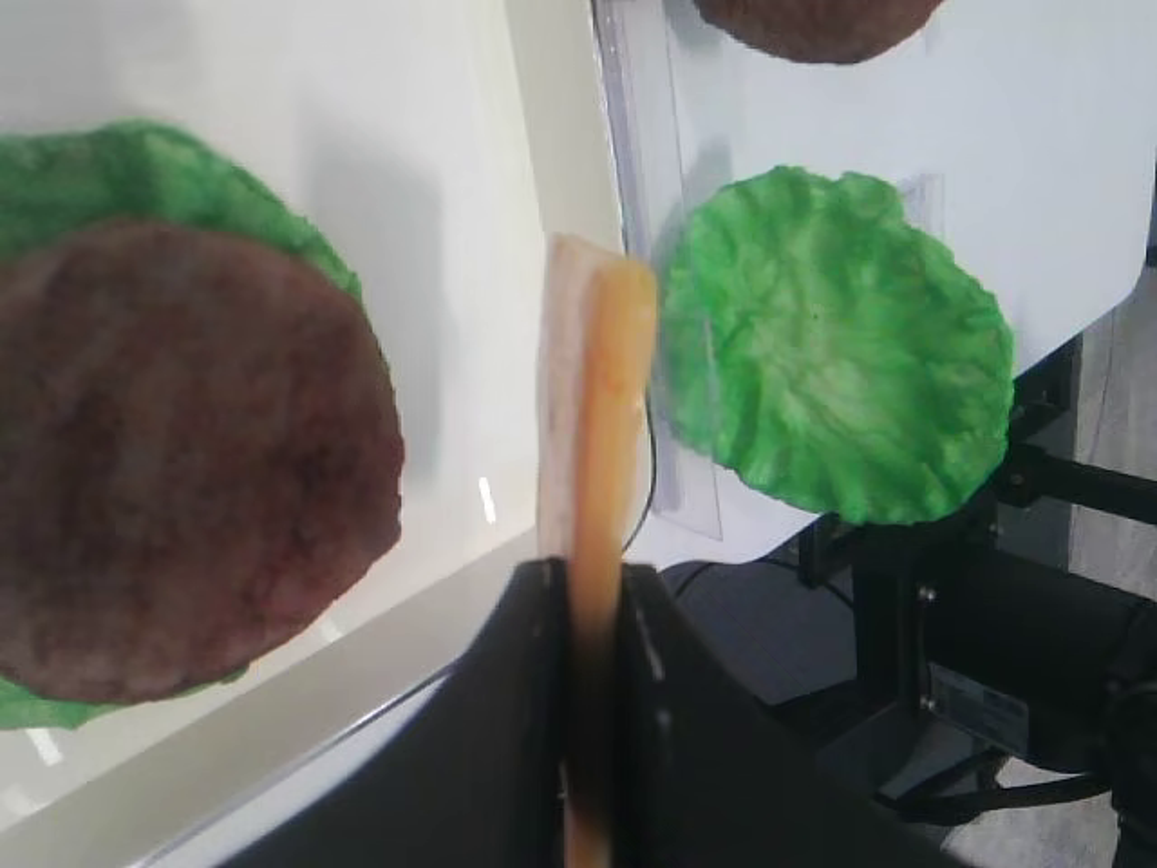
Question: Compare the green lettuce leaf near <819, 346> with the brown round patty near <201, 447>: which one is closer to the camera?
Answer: the brown round patty

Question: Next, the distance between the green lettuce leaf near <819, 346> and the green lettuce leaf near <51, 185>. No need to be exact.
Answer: approximately 21cm

